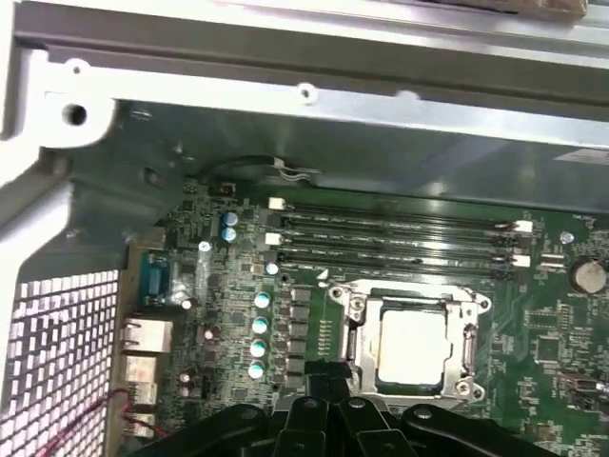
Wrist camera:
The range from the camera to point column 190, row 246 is 23.2 centimetres.
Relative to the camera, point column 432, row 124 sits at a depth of 8.6 centimetres.
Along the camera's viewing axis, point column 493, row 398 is 23.9 centimetres out.
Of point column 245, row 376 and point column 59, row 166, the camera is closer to point column 59, row 166.
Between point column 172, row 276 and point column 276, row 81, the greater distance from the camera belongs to point column 172, row 276.
